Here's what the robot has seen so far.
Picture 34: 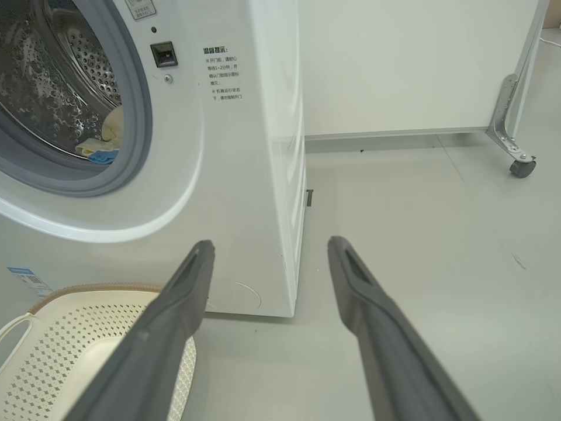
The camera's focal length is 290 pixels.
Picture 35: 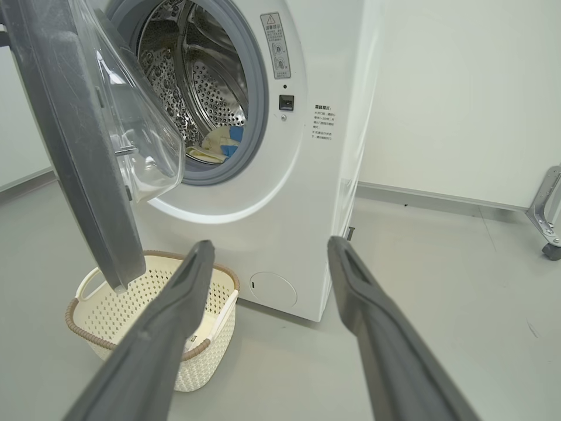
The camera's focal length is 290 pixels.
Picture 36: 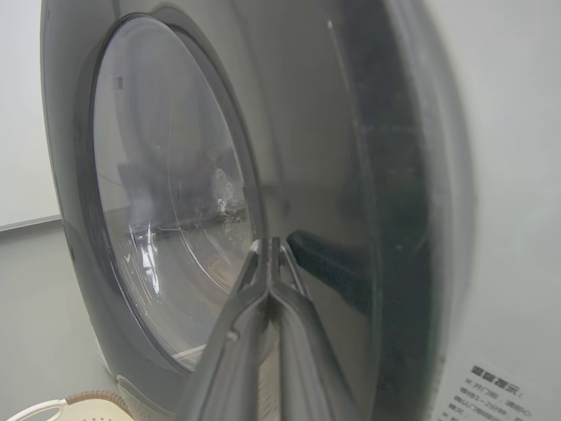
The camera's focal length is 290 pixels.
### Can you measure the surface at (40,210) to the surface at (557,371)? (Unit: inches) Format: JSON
{"value_in": 55.5}

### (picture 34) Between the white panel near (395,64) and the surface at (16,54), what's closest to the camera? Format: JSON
{"value": "surface at (16,54)"}

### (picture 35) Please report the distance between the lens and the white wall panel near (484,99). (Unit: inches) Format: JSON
{"value_in": 34.5}

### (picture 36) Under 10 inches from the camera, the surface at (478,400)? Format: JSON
{"value": true}

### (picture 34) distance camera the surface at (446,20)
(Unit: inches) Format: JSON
{"value_in": 29.8}

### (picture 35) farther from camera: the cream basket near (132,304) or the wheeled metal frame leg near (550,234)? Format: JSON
{"value": "wheeled metal frame leg"}

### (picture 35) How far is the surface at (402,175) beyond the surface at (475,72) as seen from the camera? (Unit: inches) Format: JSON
{"value_in": 8.6}

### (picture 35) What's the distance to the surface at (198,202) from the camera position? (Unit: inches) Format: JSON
{"value_in": 23.3}

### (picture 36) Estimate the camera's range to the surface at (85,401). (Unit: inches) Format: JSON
{"value_in": 16.4}

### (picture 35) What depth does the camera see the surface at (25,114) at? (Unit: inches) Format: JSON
{"value_in": 44.4}

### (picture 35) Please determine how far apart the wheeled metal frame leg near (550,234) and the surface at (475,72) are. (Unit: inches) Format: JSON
{"value_in": 21.5}

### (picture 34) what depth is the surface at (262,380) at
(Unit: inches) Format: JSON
{"value_in": 18.9}

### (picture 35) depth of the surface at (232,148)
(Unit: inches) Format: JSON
{"value_in": 26.0}

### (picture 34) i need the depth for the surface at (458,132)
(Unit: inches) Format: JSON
{"value_in": 37.8}

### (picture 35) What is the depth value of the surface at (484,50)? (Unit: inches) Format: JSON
{"value_in": 32.1}

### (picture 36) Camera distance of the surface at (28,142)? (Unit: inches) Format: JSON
{"value_in": 37.8}

